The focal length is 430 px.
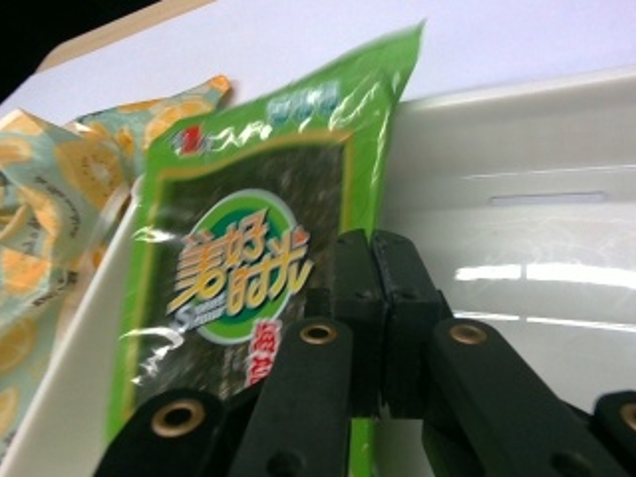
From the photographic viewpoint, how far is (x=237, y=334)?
0.14 meters

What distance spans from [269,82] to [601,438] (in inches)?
9.69

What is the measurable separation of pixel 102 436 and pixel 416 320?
0.16 meters

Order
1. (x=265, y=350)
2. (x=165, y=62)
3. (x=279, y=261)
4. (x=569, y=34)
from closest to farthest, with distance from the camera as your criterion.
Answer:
1. (x=265, y=350)
2. (x=279, y=261)
3. (x=569, y=34)
4. (x=165, y=62)

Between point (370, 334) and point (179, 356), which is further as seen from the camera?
point (179, 356)

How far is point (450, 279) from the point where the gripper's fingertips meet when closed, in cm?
4.8

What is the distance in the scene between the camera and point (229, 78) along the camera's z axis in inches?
11.18

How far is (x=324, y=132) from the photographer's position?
127 millimetres

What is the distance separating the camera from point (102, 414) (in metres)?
0.17

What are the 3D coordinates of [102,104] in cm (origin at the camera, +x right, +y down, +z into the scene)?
(-17.8, -11.1, 36.1)

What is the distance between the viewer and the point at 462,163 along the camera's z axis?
0.16 m

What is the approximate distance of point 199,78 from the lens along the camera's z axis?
304 millimetres

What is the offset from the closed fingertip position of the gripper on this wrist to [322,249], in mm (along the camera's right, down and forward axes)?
(-11, -3, 7)

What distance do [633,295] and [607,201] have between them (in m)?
0.03

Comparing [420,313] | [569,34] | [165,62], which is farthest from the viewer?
[165,62]

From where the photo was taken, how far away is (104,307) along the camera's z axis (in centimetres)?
17.7

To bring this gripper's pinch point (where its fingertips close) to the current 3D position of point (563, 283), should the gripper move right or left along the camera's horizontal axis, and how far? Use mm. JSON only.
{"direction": "right", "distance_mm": 62}

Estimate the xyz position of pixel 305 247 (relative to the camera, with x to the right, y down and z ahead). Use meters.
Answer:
(-0.004, 0.003, 0.125)

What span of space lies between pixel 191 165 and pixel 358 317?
11.9 cm

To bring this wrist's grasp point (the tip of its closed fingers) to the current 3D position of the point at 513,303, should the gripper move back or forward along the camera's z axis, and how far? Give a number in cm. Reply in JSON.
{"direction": "forward", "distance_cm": 2.0}

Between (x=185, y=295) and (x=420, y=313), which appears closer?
(x=420, y=313)

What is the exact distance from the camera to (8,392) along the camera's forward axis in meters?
0.18

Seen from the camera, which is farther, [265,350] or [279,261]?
[279,261]

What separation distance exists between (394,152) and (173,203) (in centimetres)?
8.8

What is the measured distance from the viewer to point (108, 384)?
176mm

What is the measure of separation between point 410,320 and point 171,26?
39.0 centimetres

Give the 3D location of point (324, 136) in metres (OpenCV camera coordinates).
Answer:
(0.002, -0.030, 0.126)
